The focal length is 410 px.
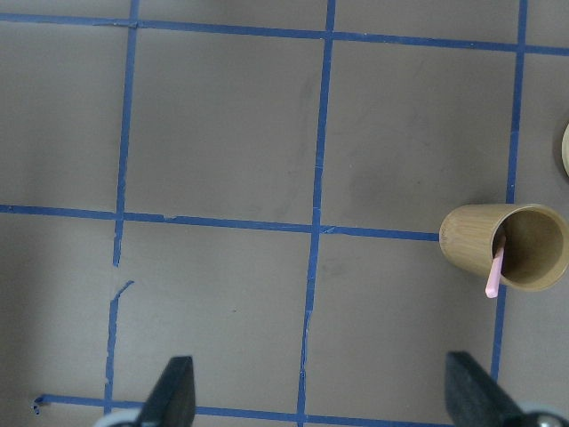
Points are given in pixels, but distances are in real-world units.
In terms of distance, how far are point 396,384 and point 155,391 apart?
463mm

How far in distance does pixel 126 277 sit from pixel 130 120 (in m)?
0.196

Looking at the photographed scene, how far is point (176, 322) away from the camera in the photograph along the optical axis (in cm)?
51.8

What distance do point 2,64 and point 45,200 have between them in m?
0.179

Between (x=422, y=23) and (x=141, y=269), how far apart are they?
46.3cm

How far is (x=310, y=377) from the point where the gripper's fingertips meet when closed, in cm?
38.8

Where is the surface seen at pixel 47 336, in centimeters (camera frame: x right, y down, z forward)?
(-30.8, 16.0, 52.1)

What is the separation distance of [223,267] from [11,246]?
0.271m

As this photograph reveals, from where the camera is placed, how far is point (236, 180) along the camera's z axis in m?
0.512

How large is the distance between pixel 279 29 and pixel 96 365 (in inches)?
18.88

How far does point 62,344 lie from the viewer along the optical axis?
521mm

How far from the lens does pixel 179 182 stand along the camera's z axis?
51.3 centimetres

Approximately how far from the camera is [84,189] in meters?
0.515

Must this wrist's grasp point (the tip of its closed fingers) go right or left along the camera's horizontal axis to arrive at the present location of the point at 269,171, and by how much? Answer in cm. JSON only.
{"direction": "left", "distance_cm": 3.5}

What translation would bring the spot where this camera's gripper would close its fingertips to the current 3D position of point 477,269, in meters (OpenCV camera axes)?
(0.183, 0.000, 0.264)

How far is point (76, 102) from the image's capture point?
1.678 ft

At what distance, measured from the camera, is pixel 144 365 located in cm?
52.0

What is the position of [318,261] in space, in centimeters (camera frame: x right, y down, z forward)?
(3.6, 6.4, 51.3)

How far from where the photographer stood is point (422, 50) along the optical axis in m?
0.505

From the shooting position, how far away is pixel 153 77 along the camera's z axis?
1.671 ft

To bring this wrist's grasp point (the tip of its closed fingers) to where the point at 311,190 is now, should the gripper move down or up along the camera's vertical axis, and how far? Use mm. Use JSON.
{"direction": "up", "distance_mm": 85}

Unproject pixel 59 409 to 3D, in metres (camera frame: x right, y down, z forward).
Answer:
(-0.295, 0.255, 0.523)
